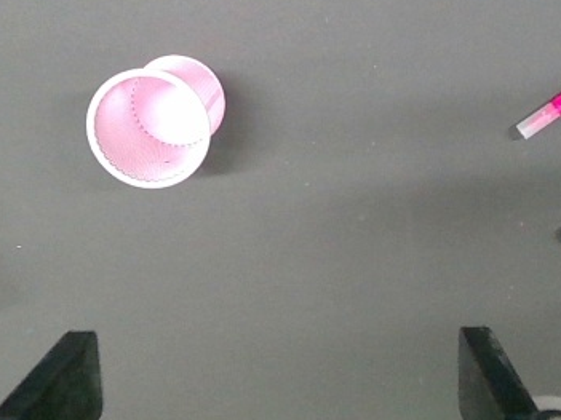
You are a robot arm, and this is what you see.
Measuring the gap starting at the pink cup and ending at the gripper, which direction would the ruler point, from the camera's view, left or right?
right
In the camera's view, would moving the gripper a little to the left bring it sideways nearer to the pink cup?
yes
